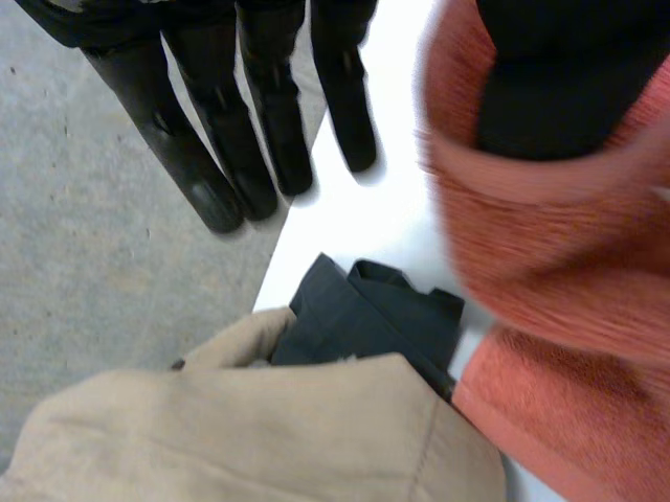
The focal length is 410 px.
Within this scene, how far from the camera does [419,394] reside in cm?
16.9

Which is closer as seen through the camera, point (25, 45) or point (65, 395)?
point (65, 395)

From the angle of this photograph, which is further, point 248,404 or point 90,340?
point 90,340

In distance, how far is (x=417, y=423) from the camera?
0.161 metres

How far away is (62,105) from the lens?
0.424 metres

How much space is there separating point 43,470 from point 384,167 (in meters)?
0.297

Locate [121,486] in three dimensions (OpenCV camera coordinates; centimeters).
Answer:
(-9.0, 9.7, 17.0)

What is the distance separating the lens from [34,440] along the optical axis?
0.232 meters

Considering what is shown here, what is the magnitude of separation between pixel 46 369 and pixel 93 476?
350 millimetres

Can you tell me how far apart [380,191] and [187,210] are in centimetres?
26.5

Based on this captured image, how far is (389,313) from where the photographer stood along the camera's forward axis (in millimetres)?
230

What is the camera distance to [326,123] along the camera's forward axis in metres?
0.523

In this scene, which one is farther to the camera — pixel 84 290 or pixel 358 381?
pixel 84 290

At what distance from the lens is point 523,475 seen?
0.164 m

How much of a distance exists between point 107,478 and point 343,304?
14.5cm

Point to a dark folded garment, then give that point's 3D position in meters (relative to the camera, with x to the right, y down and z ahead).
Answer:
(366,325), at (0.017, 0.040, 0.231)

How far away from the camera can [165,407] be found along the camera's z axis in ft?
0.676

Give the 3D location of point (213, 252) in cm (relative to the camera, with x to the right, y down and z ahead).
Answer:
(-15.4, -0.2, 51.4)
